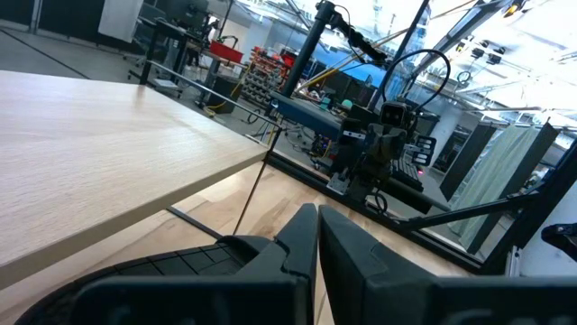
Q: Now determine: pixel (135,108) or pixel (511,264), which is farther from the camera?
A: pixel (511,264)
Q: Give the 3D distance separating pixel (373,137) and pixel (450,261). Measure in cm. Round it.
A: 36
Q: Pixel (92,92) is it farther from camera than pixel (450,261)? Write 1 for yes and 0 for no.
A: 0
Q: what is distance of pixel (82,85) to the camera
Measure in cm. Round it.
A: 31
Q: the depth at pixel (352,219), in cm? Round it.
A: 69
